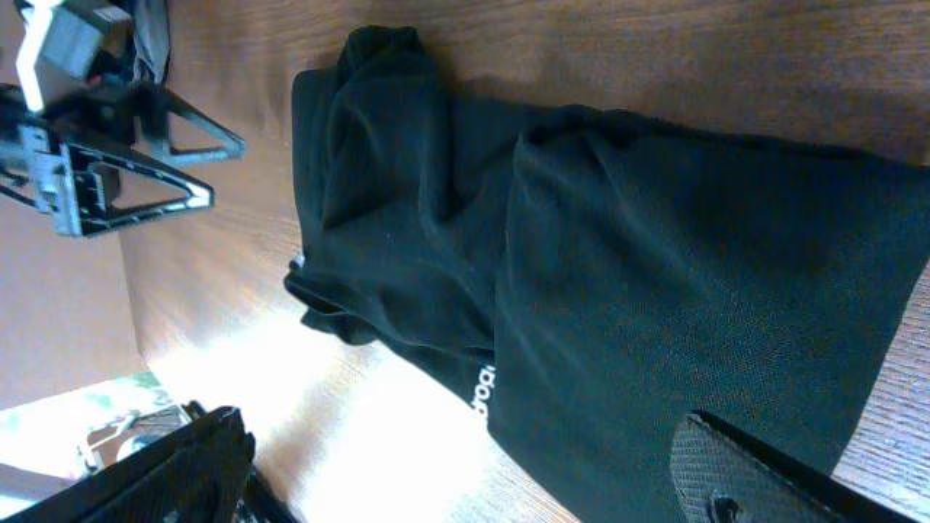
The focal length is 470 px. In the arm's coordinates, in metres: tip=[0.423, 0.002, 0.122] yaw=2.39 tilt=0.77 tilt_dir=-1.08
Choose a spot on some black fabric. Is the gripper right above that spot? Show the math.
Black fabric: pixel (634, 259)
Where the gripper would land: (646, 321)
Error right in the image ≈ -0.006 m
Error up in the image ≈ 0.021 m
Image right, in the arm's axes = (cos(yaw), sin(yaw)) = (cos(2.39), sin(2.39)) = (-0.731, 0.683)
Image up, in the arm's axes = (-sin(yaw), cos(yaw)) = (-0.683, -0.731)
Move = error right × image right + error up × image up = -0.006 × (-0.731, 0.683) + 0.021 × (-0.683, -0.731) = (-0.010, -0.019) m
Target = tip + move = (0.423, 0.002) + (-0.010, -0.019) = (0.413, -0.017) m
Length of the move = √((-0.010)² + (-0.019)²) = 0.021 m
Lined up (within 0.02 m)? 0.021 ≥ 0.02, so no
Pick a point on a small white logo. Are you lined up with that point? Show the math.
Small white logo: pixel (486, 376)
Where the gripper would land: (646, 321)
Error right in the image ≈ -0.087 m
Error up in the image ≈ -0.055 m
Image right, in the arm's axes = (cos(yaw), sin(yaw)) = (cos(2.39), sin(2.39)) = (-0.731, 0.683)
Image up, in the arm's axes = (-sin(yaw), cos(yaw)) = (-0.683, -0.731)
Move = error right × image right + error up × image up = -0.087 × (-0.731, 0.683) + (-0.055) × (-0.683, -0.731) = (0.101, -0.019) m
Target = tip + move = (0.423, 0.002) + (0.101, -0.019) = (0.524, -0.017) m
Length of the move = √(0.101² + (-0.019)²) = 0.103 m
Lined up (within 0.02 m)? 0.103 ≥ 0.02, so no
